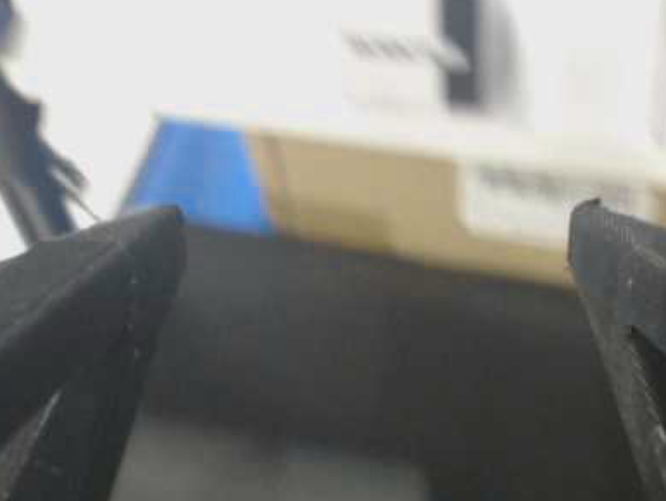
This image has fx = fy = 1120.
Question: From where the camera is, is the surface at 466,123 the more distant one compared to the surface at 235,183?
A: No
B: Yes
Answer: A

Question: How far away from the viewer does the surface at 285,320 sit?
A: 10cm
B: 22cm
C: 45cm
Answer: C

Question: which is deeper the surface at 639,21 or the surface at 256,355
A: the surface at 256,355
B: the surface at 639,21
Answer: A

